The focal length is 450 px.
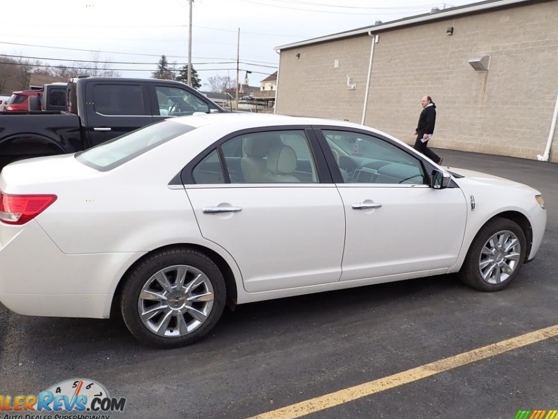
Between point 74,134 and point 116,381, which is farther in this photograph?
point 74,134

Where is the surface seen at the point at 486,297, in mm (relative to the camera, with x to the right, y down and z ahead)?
(1915, 807, 4160)

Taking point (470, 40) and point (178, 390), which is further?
point (470, 40)

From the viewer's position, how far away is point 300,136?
3.55 meters

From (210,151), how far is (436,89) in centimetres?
1820

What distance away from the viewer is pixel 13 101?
16.9m

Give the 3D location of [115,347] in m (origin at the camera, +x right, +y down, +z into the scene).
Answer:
(-1.13, 0.96, 3.07)

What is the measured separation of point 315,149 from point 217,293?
53.0 inches

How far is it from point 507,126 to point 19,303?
56.0 ft

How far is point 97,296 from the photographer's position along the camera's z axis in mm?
2839

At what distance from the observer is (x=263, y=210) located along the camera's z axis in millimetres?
3143

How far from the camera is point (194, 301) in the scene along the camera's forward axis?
3082 mm

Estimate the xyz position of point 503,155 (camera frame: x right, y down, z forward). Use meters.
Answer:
(8.16, -1.96, 16.41)

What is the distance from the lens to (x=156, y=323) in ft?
9.97

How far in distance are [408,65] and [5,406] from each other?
828 inches

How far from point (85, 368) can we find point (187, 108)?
520cm

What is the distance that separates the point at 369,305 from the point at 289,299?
700mm

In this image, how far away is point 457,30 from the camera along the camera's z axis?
18.1 m

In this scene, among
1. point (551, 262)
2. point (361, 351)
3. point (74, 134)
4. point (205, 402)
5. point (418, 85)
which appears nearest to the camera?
point (205, 402)

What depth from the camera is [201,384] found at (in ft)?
8.88

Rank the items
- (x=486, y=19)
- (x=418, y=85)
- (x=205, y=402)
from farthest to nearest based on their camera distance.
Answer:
(x=418, y=85) > (x=486, y=19) > (x=205, y=402)

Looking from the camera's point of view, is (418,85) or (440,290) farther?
(418,85)

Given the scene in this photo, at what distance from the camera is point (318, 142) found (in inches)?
140
